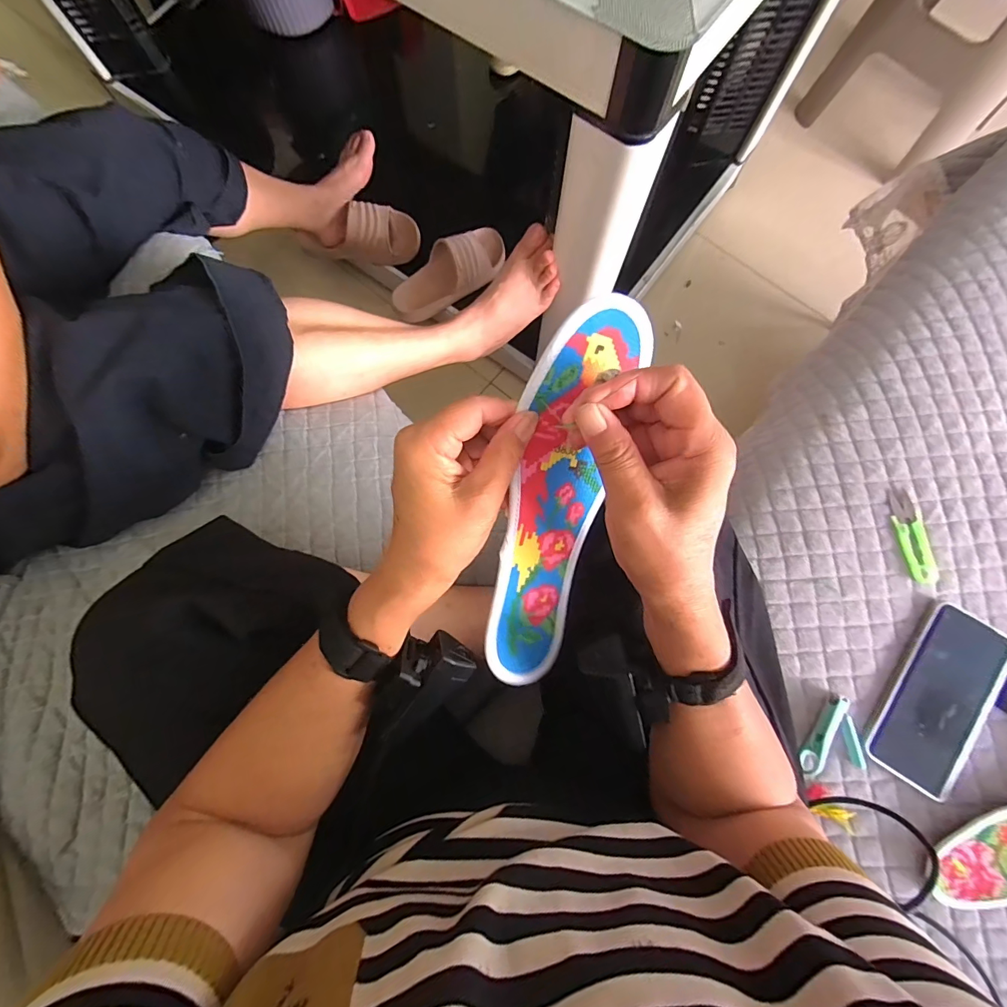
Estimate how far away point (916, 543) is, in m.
0.422
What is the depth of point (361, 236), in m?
0.829
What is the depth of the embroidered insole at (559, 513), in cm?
26.7
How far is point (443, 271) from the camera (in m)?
0.806
